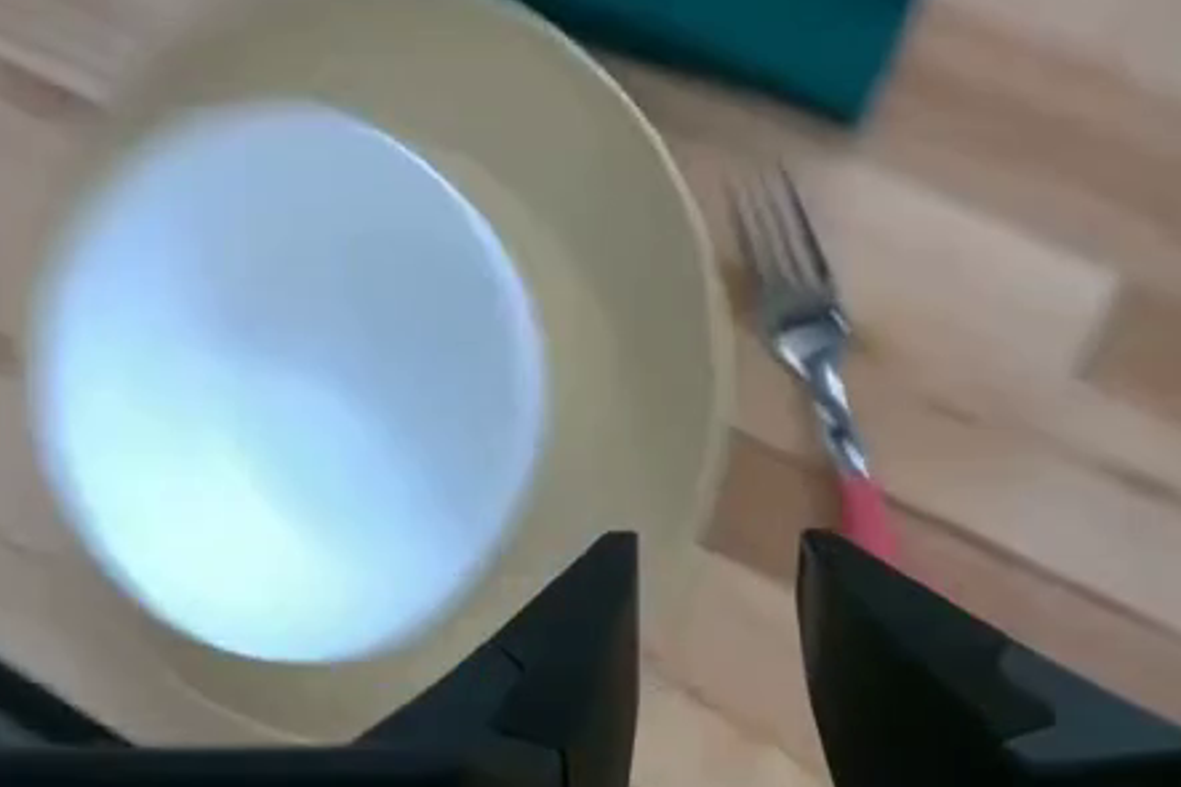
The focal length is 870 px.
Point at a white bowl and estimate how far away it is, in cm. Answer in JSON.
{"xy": [289, 366], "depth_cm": 31.5}
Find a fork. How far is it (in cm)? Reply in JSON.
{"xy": [803, 321], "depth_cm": 28.4}
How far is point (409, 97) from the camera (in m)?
0.296
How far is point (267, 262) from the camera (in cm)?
30.3
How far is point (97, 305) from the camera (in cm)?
27.1
